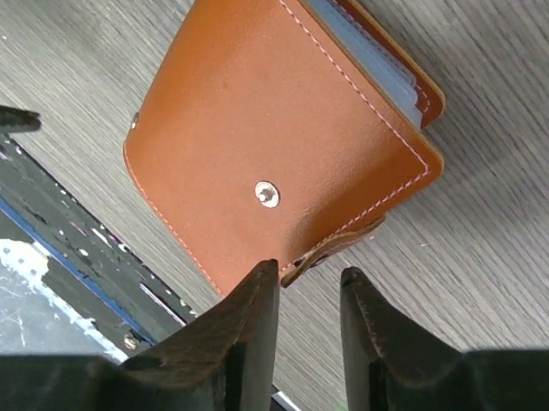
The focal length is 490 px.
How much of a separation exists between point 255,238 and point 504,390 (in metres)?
0.13

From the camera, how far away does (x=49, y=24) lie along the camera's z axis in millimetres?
189

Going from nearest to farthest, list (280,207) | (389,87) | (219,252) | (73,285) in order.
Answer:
(389,87) < (280,207) < (219,252) < (73,285)

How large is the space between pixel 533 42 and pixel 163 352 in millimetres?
107

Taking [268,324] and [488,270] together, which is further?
[488,270]

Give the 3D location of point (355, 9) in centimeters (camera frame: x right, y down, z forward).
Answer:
(2.1, -5.1, 12.4)

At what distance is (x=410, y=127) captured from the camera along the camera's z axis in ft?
0.37

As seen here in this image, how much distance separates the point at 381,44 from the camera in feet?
0.41

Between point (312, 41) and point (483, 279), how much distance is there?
10.2 cm

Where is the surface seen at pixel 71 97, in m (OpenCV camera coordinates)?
(-0.084, -0.045, 0.210)

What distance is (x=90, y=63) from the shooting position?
19.1cm

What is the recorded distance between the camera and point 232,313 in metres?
0.10

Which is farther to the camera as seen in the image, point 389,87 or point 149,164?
point 149,164

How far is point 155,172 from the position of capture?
174mm

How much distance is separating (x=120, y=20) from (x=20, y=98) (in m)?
0.09

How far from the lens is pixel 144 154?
0.567 ft

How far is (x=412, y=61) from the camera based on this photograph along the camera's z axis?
0.13m
